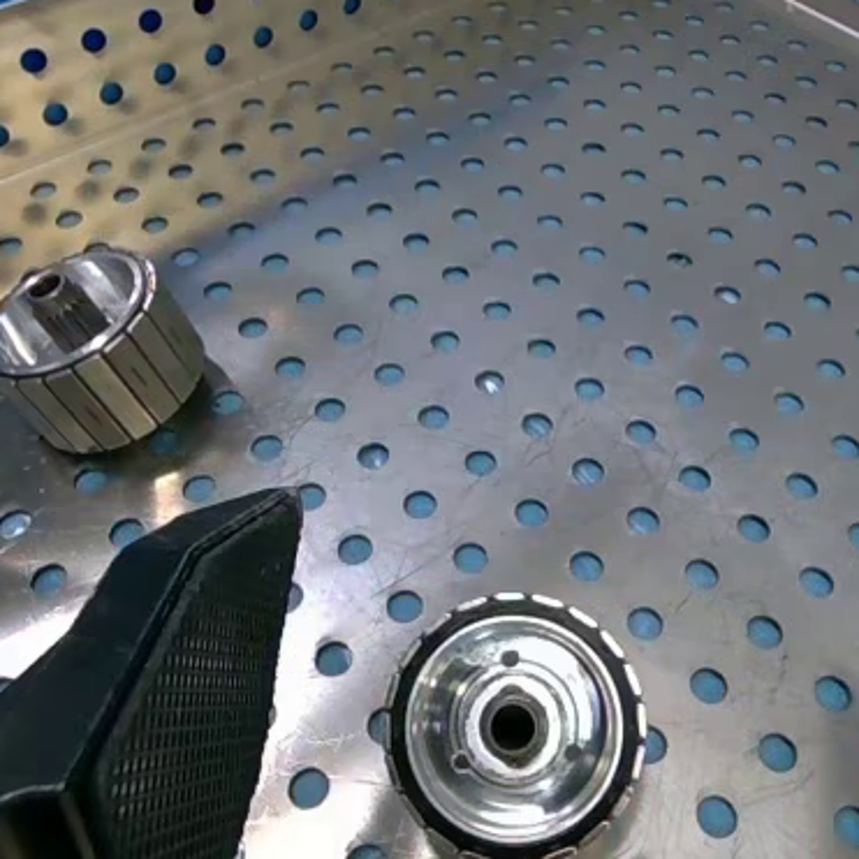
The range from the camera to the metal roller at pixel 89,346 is 16 centimetres.
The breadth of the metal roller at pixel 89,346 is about 3 centimetres.
